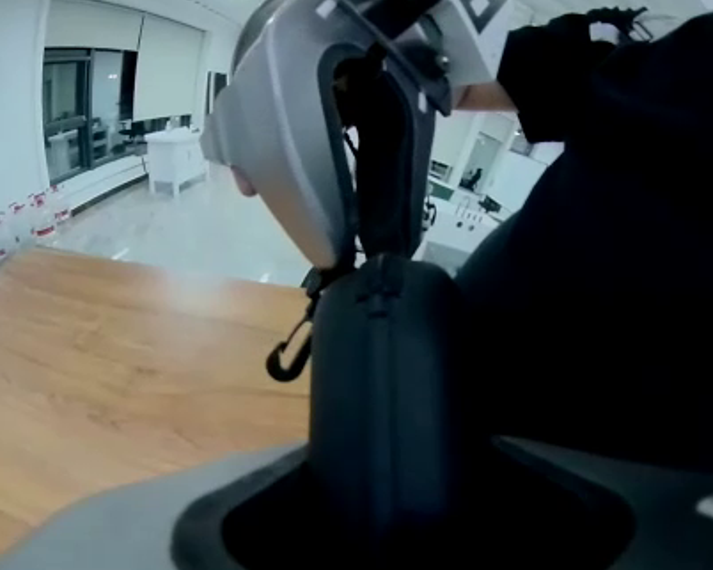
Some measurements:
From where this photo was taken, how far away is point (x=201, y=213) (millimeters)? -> 2971 mm
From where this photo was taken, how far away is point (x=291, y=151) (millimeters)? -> 67 mm
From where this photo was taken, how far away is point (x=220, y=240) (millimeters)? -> 2618 mm
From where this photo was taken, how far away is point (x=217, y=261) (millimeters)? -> 2355 mm
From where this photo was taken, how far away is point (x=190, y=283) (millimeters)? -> 544 mm
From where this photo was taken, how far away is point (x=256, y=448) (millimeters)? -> 309 mm
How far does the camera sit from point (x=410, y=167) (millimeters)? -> 111 mm
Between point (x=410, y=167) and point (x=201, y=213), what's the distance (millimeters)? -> 3491 mm
